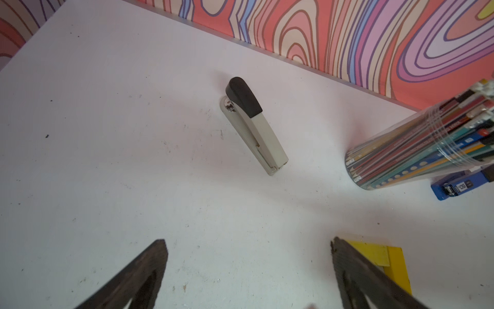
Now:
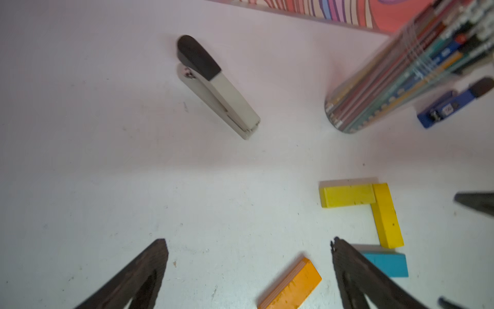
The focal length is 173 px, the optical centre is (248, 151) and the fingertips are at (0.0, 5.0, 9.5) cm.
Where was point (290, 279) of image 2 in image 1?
out of view
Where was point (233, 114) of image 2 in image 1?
[264, 150]
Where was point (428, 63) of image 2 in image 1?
[452, 145]
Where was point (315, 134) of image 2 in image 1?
[334, 183]
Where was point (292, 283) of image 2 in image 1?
out of view
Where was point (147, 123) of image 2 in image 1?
[185, 142]
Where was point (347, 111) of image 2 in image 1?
[368, 169]
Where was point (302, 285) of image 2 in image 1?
out of view
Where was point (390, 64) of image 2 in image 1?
[415, 137]
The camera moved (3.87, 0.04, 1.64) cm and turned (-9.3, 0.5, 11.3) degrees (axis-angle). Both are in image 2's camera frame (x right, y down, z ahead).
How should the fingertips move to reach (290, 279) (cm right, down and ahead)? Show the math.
Same point in image 1: out of view, so can't triangulate
Depth by eye ~ 22.0 cm
Right of the camera ~ 5.4 cm
Down from the camera ~ 15.2 cm
Offset = (right, down, depth) - fingertips = (5.4, 15.2, 22.0) - (0.0, 5.0, 9.5) = (5.4, 10.2, 12.5) cm
Would closing now pinch that exact spot? no
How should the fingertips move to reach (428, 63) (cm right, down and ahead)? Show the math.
Same point in image 1: (452, 145)
Lens distortion: small
With the camera's turn undone = (452, 145) rotated by (9.3, -0.5, -11.3) degrees = (448, 76)
Shift in x = 448 - 428 = 20 px
Pixels from centre = 448 - 248 = 200 px
Depth = (focal length * move right - pixels from centre * move ahead) / shift = (173 * 3.87 - 200 * 1.64) / 20 = (669.51 - 328) / 20 = 341.51 / 20 = 17.1 cm
Right of the camera ~ 17.9 cm
Down from the camera ~ -8.2 cm
Offset = (right, down, depth) - fingertips = (17.9, -8.2, 17.1) - (0.0, 5.0, 9.5) = (17.9, -13.2, 7.6) cm
Would closing now pinch that exact spot? no
